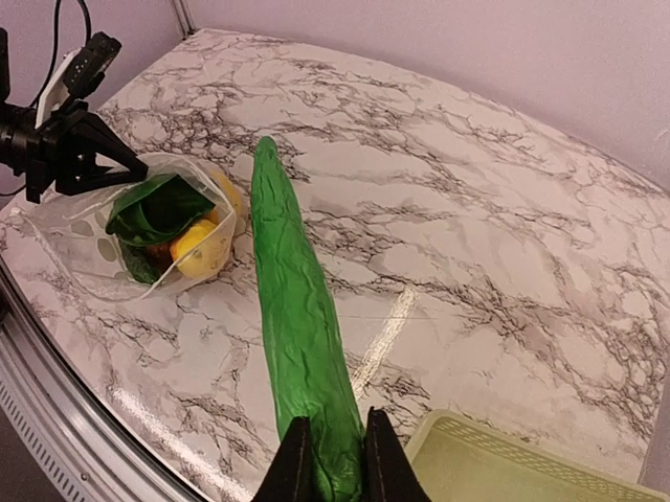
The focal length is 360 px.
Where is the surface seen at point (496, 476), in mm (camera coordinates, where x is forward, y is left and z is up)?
(284, -170, -228)

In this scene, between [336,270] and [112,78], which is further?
[112,78]

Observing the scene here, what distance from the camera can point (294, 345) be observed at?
11.7cm

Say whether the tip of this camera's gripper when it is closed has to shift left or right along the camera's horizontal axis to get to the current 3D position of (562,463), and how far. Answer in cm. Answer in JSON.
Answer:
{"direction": "right", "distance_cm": 19.5}

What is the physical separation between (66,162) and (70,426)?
0.317 metres

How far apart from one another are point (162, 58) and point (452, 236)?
0.754m

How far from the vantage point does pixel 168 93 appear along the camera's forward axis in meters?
0.627

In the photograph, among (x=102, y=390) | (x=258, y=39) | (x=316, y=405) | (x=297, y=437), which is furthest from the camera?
(x=258, y=39)

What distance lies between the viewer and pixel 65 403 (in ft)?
1.129

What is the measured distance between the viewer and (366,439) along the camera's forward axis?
0.079 metres

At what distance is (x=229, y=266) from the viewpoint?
425 mm

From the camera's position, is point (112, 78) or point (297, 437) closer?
point (297, 437)

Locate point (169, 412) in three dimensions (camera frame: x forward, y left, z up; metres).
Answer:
(0.340, 0.171, -0.179)

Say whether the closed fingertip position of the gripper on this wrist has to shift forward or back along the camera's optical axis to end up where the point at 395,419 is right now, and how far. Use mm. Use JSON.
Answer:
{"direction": "forward", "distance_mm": 231}

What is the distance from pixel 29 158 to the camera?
21.5 cm

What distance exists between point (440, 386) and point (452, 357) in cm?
3.4

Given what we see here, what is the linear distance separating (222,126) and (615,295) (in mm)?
636

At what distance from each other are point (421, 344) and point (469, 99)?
1.402ft

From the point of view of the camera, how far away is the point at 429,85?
0.574 metres

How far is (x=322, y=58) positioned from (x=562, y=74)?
439 mm

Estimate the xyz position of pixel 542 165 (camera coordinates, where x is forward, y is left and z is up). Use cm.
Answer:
(47.1, -32.8, 12.6)

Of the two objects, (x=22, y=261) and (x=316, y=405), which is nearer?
(x=316, y=405)

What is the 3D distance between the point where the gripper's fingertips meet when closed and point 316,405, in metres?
0.009

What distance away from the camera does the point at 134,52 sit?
731mm

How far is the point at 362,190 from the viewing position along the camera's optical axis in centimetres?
46.5

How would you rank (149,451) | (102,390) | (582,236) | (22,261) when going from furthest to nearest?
(22,261)
(582,236)
(102,390)
(149,451)

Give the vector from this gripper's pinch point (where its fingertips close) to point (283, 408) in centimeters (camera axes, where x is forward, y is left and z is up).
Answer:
(1.1, 1.5, 0.2)
